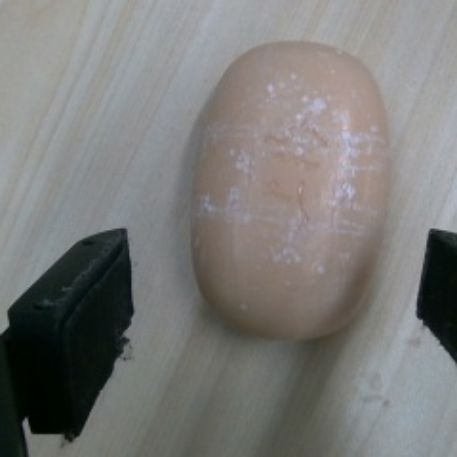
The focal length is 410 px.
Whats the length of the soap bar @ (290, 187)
8.9 cm
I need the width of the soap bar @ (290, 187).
5.5 cm
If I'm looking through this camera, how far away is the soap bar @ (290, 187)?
11.5 cm
